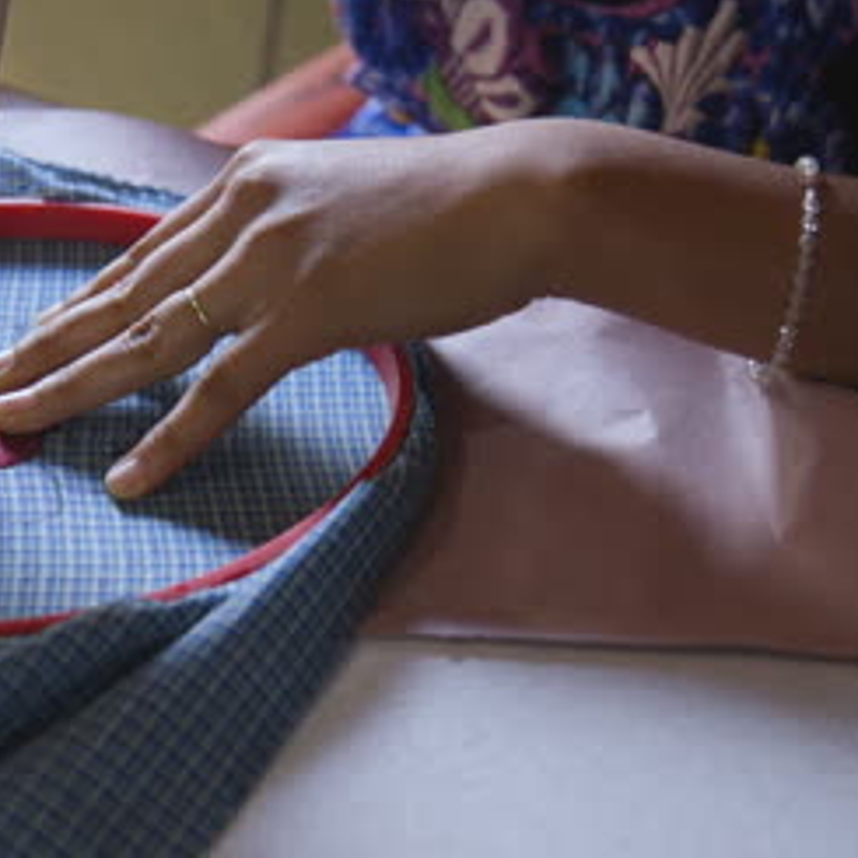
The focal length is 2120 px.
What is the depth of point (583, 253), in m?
0.58
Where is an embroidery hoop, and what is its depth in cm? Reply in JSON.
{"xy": [5, 229], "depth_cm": 64.8}
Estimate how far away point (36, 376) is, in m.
0.58
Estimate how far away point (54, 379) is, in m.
0.57
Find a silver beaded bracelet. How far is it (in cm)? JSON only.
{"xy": [800, 271], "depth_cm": 57.6}
